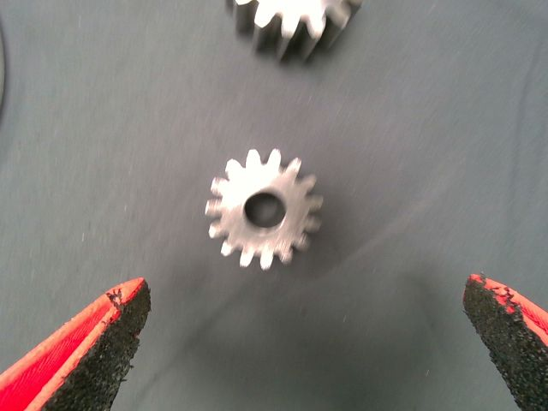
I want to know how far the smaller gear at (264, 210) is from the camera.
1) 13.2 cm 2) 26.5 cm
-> 1) 13.2 cm
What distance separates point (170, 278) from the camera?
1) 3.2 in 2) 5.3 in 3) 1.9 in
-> 2) 5.3 in
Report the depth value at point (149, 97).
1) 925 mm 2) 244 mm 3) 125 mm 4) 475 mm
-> 3) 125 mm
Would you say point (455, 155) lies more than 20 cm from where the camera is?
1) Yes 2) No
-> 2) No
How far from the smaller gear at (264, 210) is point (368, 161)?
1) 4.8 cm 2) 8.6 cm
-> 1) 4.8 cm
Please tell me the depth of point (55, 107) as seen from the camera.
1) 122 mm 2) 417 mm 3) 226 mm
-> 1) 122 mm
